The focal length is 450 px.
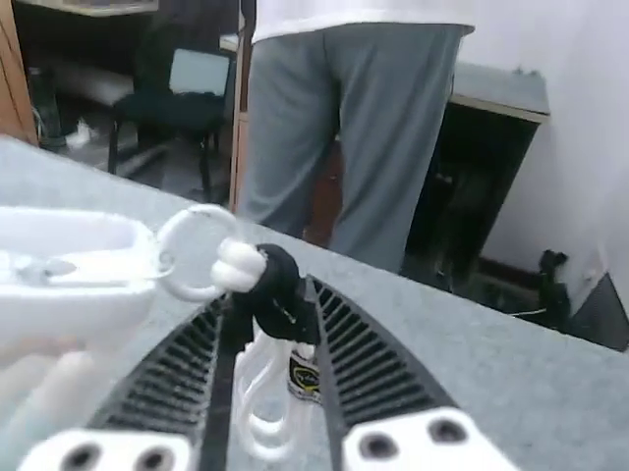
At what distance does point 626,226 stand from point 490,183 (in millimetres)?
431

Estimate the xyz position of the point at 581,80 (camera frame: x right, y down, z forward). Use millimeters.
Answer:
(841, -463, 1383)

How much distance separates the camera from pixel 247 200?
97.4cm

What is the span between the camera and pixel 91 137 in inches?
81.50

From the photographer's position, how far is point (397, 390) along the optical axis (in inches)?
3.49

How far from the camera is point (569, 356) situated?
43.9 cm

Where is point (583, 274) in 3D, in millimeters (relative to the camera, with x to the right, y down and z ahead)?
(814, 131, 1332)

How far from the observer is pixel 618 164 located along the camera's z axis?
50.66 inches

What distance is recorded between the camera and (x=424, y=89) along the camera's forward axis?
0.794 metres

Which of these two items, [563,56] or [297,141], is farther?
[563,56]

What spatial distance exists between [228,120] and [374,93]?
1005 millimetres

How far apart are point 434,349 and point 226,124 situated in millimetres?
1439

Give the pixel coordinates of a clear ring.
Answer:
(198, 250)

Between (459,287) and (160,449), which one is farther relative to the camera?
(459,287)

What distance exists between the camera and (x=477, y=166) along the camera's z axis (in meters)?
1.485

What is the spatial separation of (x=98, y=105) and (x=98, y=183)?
187.6 centimetres

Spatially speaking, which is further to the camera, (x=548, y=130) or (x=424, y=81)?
(x=548, y=130)

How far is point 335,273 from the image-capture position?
48.7 cm
